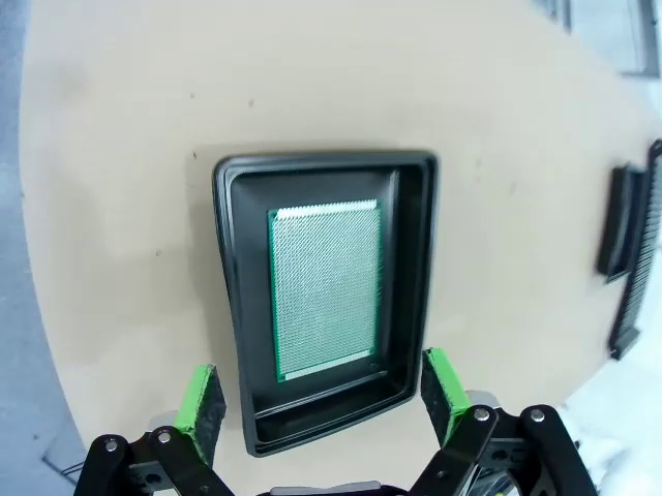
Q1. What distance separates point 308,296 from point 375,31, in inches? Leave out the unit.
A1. 6.9

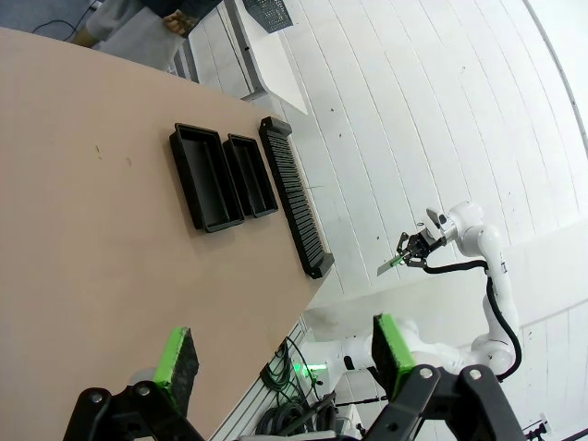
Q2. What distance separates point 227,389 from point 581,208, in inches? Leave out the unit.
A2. 90.5

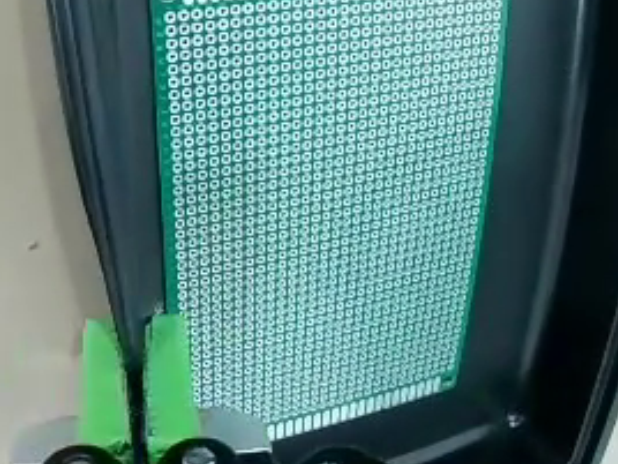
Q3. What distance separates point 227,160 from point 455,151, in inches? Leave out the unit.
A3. 2.1

